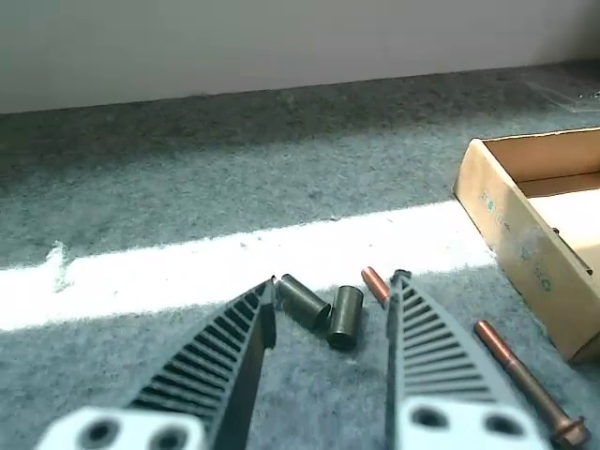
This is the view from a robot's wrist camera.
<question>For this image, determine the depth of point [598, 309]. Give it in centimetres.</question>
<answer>21.4</answer>
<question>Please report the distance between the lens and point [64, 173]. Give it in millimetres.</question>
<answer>344</answer>
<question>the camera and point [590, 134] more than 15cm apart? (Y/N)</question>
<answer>Y</answer>
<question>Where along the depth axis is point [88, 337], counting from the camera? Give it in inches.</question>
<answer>9.5</answer>
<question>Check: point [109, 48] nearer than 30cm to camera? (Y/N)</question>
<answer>N</answer>
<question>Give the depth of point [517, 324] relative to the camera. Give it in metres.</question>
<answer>0.257</answer>
